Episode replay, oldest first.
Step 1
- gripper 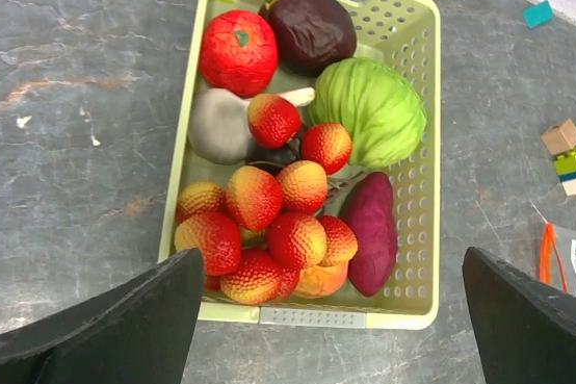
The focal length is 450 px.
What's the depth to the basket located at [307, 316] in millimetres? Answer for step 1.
Roughly 301mm
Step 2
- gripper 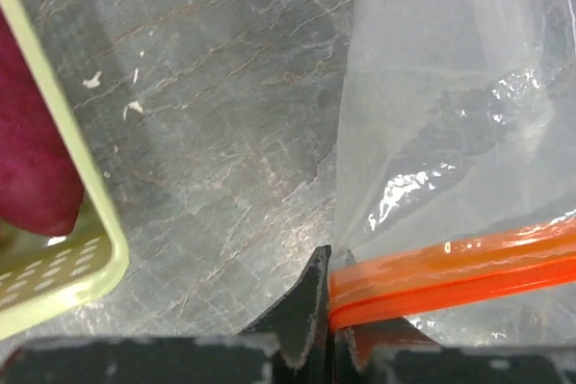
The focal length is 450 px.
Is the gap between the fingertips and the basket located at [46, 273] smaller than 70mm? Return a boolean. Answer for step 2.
False
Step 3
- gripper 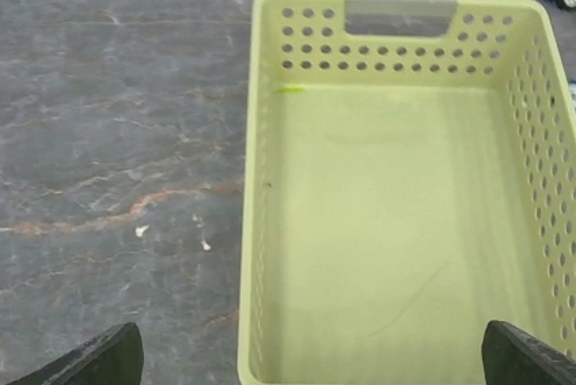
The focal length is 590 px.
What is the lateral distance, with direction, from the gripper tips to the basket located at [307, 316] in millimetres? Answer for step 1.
Left 19mm
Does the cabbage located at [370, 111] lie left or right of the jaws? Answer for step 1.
Right
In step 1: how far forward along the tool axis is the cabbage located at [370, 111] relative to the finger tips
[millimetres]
Roughly 190mm
